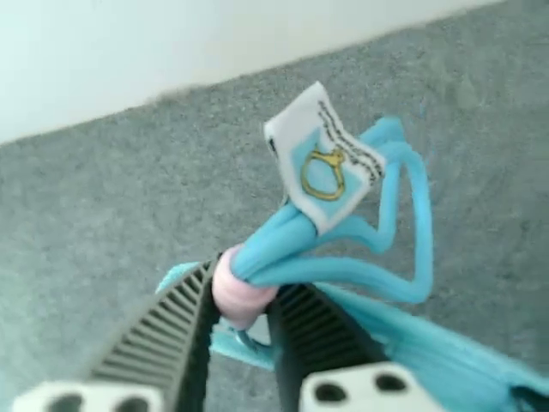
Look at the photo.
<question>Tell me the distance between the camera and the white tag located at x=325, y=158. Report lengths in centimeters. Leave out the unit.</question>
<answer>9.8</answer>
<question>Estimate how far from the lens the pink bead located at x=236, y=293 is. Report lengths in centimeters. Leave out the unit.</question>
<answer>10.3</answer>
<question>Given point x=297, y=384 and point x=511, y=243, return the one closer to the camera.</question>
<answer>point x=297, y=384</answer>
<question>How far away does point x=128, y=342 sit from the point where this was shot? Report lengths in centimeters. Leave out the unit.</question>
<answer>8.7</answer>
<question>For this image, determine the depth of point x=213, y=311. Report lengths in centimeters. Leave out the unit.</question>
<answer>10.7</answer>
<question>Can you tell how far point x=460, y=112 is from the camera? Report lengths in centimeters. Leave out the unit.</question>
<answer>34.7</answer>
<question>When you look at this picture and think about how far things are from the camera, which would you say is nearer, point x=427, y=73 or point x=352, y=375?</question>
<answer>point x=352, y=375</answer>
